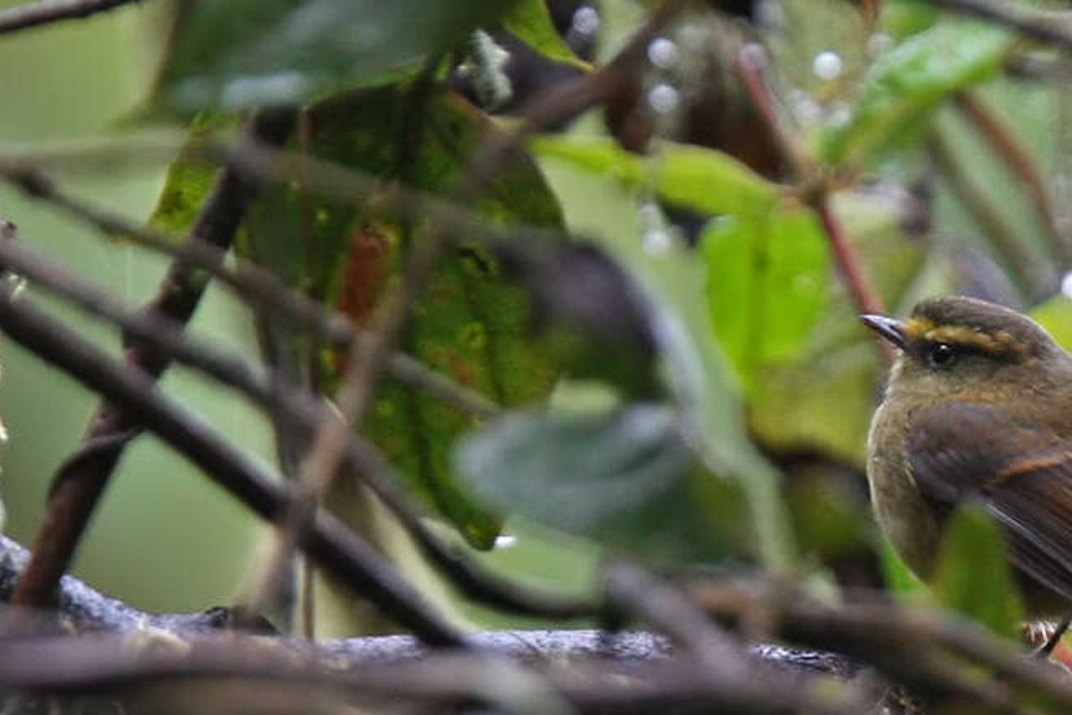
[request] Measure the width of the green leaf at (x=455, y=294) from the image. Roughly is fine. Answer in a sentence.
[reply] I'd say 7 centimetres.
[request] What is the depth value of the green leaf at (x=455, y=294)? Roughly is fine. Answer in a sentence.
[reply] It's about 70 centimetres away.
